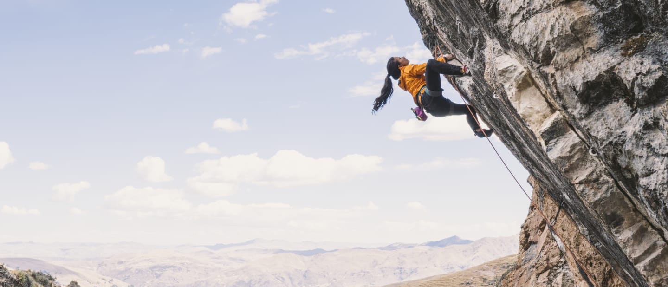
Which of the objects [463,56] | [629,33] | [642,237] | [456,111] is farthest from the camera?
[456,111]

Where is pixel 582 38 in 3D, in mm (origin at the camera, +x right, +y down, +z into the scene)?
(2385, -1009, 5128)

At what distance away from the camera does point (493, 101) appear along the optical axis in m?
7.36

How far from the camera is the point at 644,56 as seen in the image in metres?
4.83

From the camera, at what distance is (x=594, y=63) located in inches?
199

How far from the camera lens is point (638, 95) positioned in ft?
15.8

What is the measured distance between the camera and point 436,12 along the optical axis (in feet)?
26.3

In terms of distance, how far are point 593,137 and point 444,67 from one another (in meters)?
3.56

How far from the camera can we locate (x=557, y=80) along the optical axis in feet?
17.3

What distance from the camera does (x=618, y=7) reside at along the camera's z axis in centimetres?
496

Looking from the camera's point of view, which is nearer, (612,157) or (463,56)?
(612,157)

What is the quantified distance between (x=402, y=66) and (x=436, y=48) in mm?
723

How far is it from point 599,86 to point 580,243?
19.6 feet

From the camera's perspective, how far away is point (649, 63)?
4.75 m

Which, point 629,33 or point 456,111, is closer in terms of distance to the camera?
point 629,33

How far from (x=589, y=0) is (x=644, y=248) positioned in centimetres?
281

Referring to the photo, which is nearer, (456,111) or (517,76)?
(517,76)

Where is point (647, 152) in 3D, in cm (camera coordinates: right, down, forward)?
(283, 7, 489)

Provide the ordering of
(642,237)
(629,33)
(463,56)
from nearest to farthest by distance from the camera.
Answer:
(629,33) → (642,237) → (463,56)

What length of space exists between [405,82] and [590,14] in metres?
5.21

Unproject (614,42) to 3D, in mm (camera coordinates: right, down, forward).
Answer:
(2630, -957, 5030)

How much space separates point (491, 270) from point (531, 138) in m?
56.2

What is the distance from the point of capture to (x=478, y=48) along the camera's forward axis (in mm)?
6970
